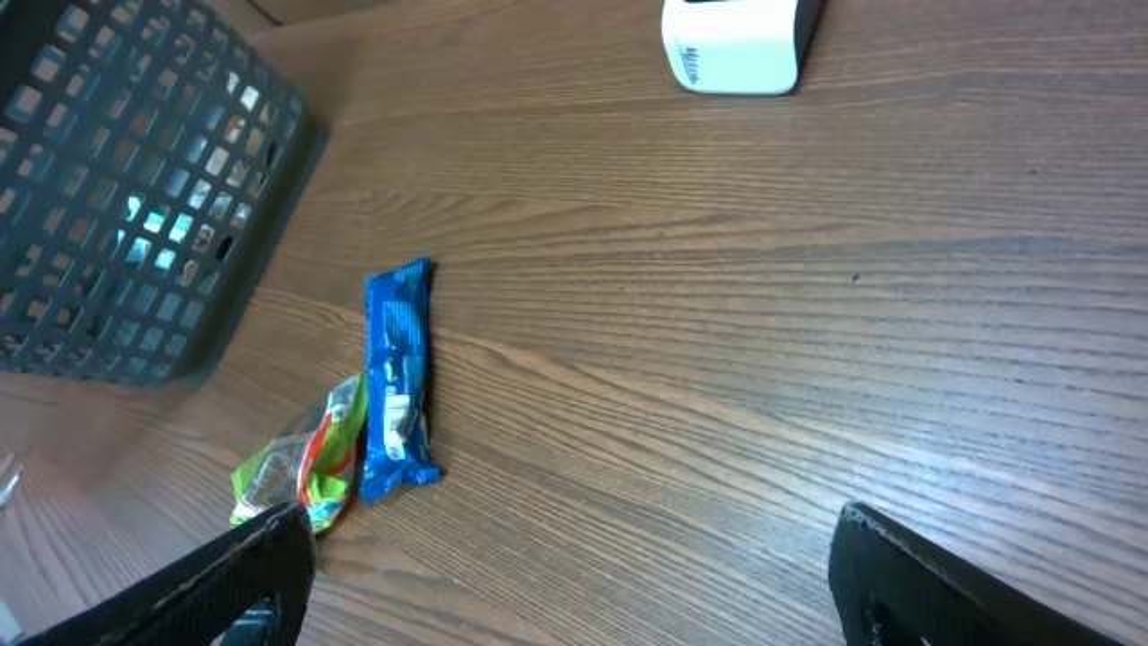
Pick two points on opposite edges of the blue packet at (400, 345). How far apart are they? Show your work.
Physical span ≈ 17.0 cm
Edges: (400, 270), (400, 483)
Span in pixels = 483 − 270 = 213 px
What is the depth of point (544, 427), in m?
0.394
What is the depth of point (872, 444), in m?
0.296
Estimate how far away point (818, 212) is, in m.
0.351
